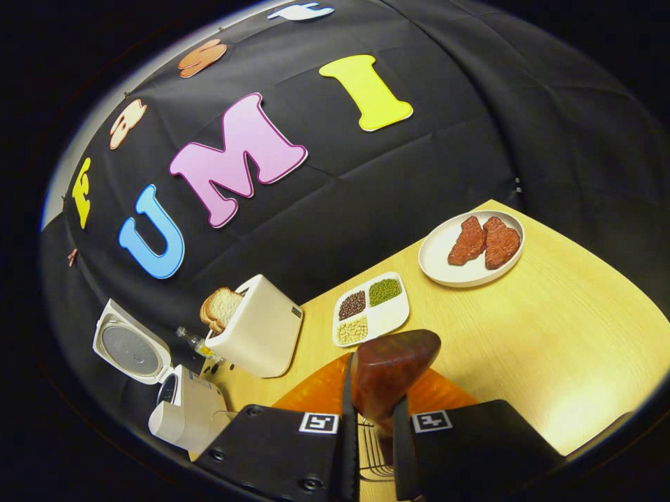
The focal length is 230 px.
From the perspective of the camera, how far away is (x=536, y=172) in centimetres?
42.2

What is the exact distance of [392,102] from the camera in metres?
0.45

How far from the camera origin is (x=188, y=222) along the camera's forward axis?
580 mm

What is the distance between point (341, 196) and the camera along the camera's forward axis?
1.837ft

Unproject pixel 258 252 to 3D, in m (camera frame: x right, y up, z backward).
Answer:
(-0.222, -0.002, -0.622)

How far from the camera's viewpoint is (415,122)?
476 millimetres

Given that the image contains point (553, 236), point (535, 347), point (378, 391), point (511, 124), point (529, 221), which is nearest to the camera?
point (378, 391)

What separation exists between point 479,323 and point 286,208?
20.41 inches

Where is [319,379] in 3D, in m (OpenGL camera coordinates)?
(-0.011, -0.076, -0.100)

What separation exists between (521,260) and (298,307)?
0.48 m

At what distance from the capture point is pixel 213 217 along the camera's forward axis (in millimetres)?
578

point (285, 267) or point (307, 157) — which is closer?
point (307, 157)

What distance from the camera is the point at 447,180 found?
0.54 meters

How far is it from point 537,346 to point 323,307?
17.12 inches

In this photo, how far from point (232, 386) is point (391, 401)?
23.63 inches

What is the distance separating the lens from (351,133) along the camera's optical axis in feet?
1.62

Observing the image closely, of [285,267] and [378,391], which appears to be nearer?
[378,391]

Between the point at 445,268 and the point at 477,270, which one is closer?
the point at 477,270

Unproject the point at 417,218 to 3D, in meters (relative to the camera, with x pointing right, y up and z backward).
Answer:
(0.224, 0.104, -0.584)

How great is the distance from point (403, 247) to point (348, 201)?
0.704 ft

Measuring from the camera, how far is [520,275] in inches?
9.03

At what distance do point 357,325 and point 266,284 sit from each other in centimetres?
23.4

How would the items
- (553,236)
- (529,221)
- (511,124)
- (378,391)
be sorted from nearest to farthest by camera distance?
1. (378,391)
2. (553,236)
3. (529,221)
4. (511,124)
